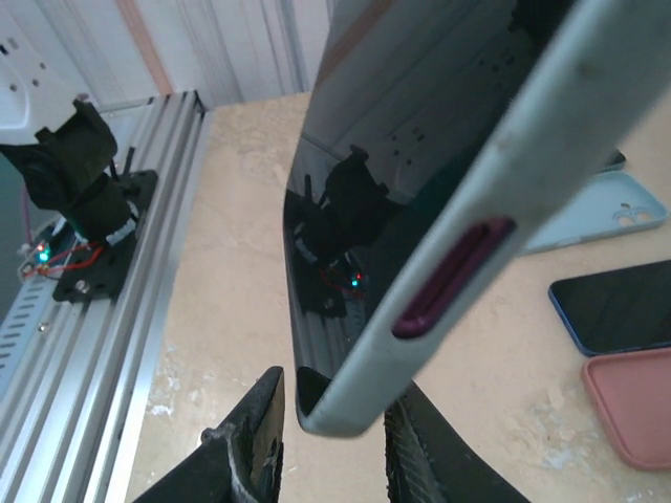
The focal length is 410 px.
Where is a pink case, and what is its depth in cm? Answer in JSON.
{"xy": [627, 385], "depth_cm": 29.2}
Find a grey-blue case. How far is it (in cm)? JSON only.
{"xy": [613, 204], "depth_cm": 39.8}
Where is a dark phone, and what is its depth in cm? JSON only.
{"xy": [613, 311], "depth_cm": 32.5}
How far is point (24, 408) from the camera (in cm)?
35.3
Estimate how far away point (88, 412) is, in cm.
34.1
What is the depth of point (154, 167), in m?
0.561
